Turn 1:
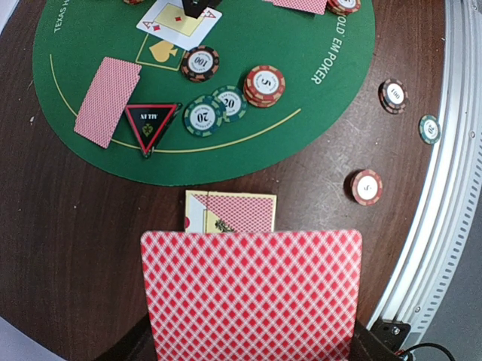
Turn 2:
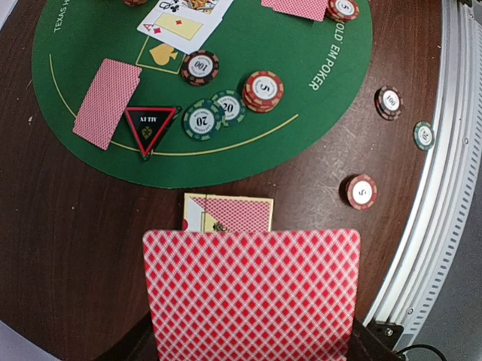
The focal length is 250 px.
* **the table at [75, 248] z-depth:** 26.4 centimetres.
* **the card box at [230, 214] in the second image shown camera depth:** 25.4 centimetres.
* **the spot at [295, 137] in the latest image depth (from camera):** 27.1 centimetres.
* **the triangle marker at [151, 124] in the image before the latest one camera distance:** 24.7 centimetres.
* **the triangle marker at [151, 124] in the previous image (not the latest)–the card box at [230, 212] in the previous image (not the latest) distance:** 12.3 centimetres.
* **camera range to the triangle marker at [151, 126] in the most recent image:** 24.9 centimetres.
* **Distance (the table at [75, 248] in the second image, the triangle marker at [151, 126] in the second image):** 18.3 centimetres.
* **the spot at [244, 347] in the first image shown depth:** 6.6 centimetres.
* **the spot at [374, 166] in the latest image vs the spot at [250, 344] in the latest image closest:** The spot at [250, 344] in the latest image.
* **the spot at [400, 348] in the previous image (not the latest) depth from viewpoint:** 29.1 centimetres.
